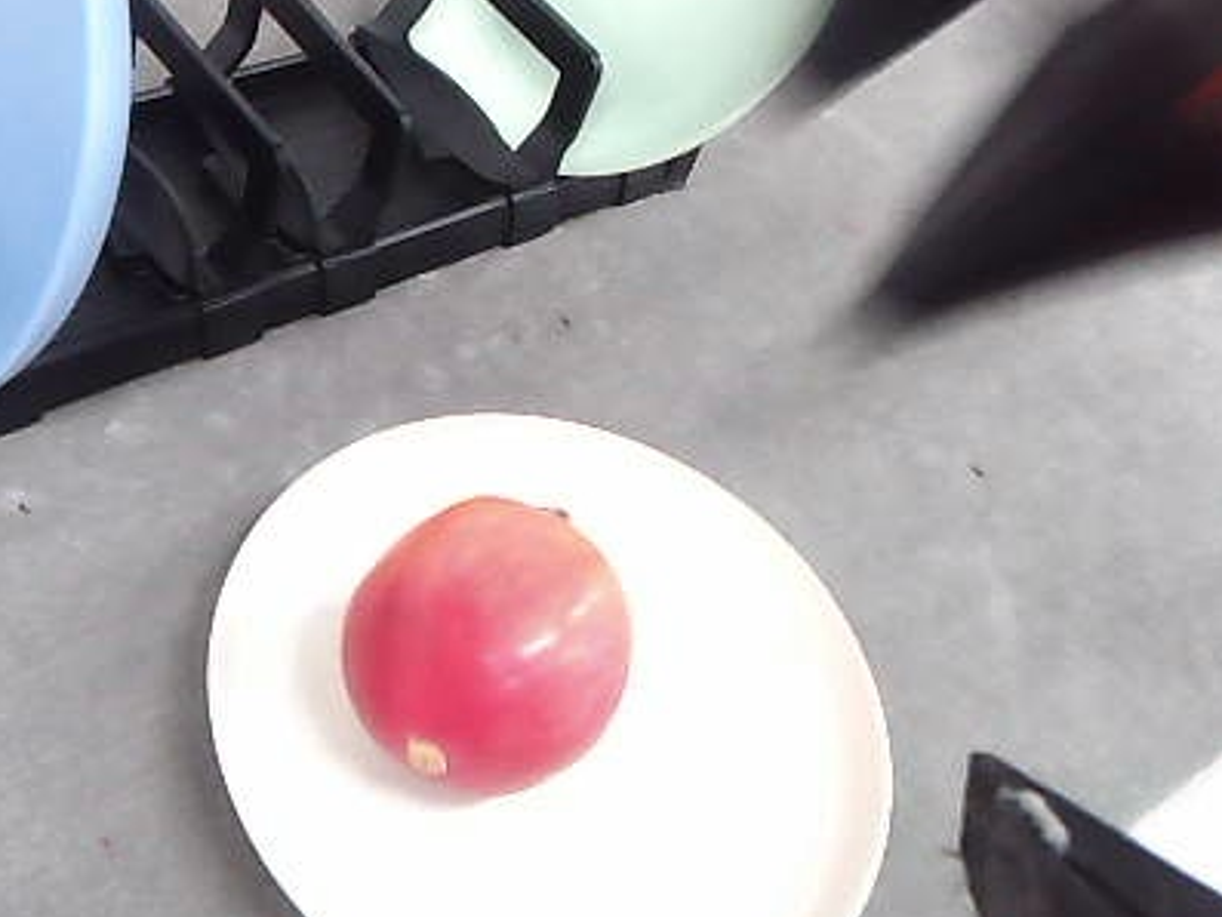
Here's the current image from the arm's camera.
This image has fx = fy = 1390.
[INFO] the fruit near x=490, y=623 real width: 7.9 centimeters
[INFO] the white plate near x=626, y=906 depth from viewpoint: 39.4 centimeters
